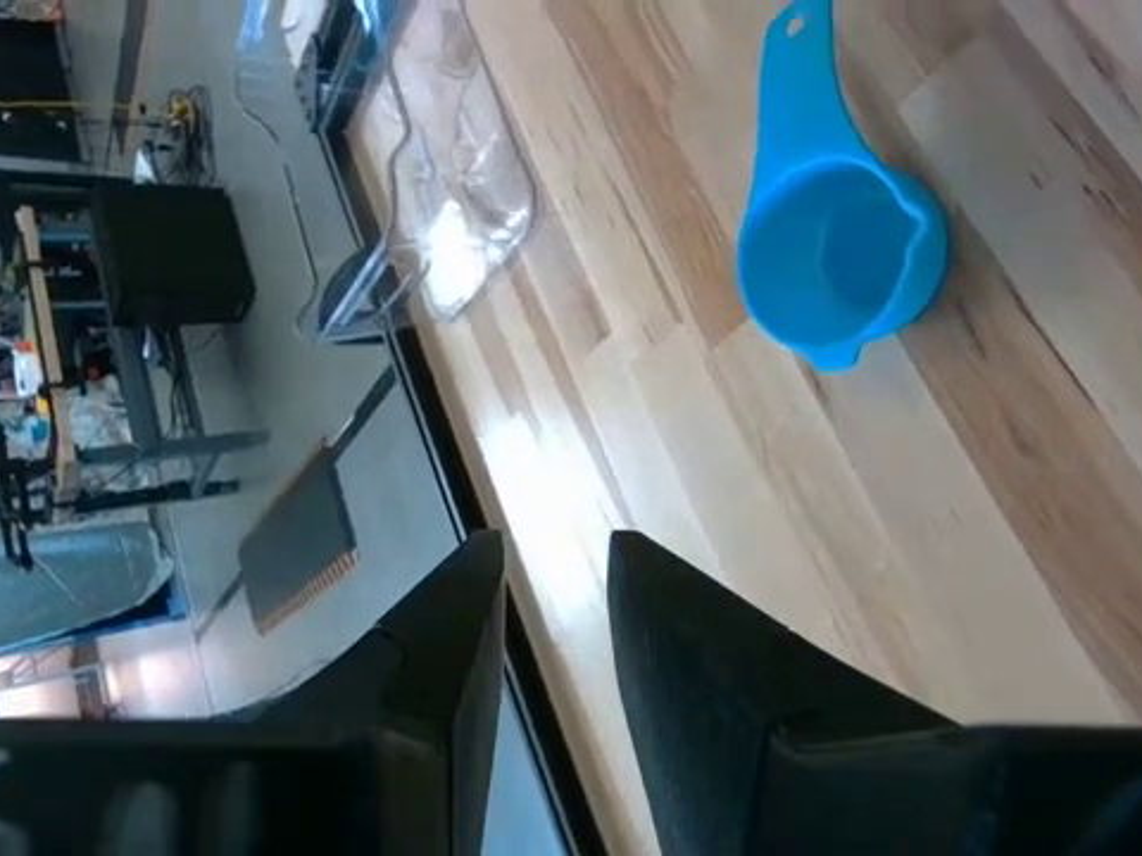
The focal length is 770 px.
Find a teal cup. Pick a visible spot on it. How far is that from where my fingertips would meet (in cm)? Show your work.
Where the fingertips would meet: at (566, 569), depth ≈ 11.0 cm
Teal cup: at (836, 227), depth ≈ 31.4 cm
Forward = object depth - fingertip depth = 31.4 - 11.0 = 20.4 cm
Right of the fingertips ≈ 13.0 cm
Down from the fingertips ≈ -10.4 cm
Straight-line distance = √(forward² + right² + down²) = √(20.4² + 13.0² + (-10.4)²) = 26.3 cm
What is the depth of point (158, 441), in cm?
365.0
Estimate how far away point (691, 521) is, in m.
0.405
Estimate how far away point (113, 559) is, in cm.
450.7
